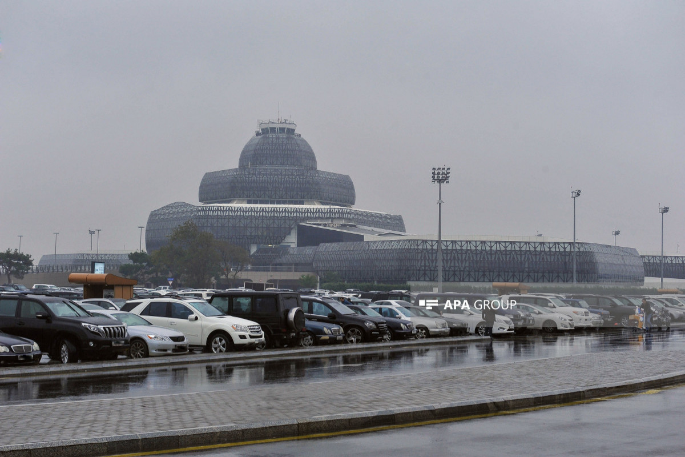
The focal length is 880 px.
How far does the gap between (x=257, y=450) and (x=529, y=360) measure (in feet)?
48.1

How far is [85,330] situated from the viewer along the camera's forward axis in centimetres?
2281

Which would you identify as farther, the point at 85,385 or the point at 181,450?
the point at 85,385

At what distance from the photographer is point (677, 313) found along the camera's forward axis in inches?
2217

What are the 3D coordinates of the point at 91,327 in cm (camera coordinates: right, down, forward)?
(-658, 258, 2289)

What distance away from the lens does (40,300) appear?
23531 millimetres

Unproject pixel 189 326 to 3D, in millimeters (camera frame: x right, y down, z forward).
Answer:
(-4726, 3030, 27094)

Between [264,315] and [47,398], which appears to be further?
[264,315]

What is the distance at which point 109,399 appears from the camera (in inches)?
593

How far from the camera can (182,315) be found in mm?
27422

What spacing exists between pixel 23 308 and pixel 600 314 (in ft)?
110

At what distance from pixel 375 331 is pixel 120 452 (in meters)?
22.4

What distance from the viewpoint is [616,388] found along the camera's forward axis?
16.6 metres

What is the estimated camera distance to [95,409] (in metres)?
13.2

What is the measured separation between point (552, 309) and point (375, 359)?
72.5 ft

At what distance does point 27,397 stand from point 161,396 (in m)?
2.52

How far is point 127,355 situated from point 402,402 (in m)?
12.9

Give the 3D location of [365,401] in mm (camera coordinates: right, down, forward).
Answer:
(376, 2811, 14250)

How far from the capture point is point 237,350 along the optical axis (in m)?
26.9

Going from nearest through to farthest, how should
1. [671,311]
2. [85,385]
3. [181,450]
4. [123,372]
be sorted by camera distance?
[181,450] < [85,385] < [123,372] < [671,311]

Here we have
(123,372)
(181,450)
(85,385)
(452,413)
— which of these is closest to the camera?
(181,450)

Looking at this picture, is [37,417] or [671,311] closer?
[37,417]

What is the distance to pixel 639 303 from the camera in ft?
170
